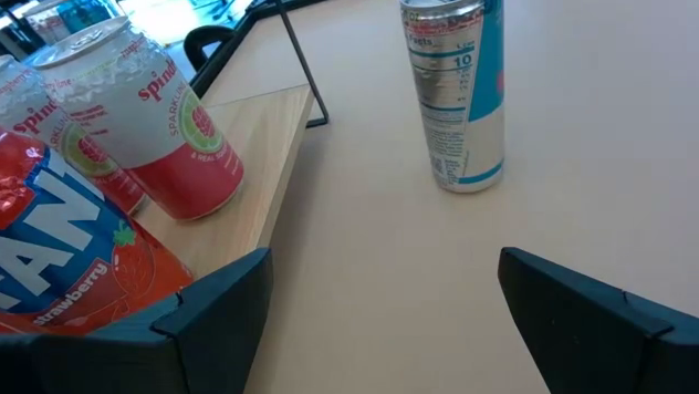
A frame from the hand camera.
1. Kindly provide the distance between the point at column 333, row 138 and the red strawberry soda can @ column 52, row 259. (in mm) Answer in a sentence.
The actual distance between the point at column 333, row 138 and the red strawberry soda can @ column 52, row 259 is close to 265 mm.
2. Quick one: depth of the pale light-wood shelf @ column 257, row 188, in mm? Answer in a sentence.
The distance between the lens and the pale light-wood shelf @ column 257, row 188 is 271 mm.
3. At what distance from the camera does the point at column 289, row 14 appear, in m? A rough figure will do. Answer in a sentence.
Along the camera's viewing axis, the point at column 289, row 14 is 0.73 m out.
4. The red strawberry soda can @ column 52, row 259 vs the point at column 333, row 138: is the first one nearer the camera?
Yep.
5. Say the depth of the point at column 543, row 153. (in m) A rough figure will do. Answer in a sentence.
Looking through the camera, the point at column 543, row 153 is about 0.27 m away.
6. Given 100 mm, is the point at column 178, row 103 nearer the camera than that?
Nope.
